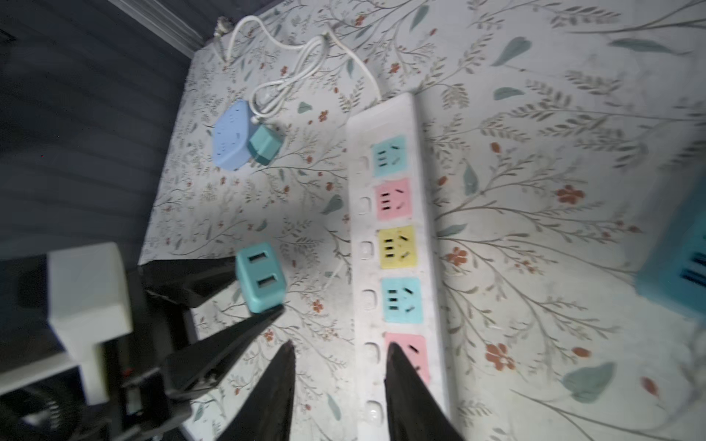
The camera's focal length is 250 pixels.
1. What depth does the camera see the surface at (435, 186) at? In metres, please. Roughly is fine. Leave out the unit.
0.24
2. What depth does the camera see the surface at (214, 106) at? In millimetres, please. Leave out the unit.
537
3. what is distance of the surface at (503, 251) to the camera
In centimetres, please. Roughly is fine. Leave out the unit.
20
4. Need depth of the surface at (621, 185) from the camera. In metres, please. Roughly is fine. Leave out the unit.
0.17
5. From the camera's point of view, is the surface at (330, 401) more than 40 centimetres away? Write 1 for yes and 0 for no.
0
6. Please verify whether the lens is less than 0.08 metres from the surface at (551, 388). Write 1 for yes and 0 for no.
0
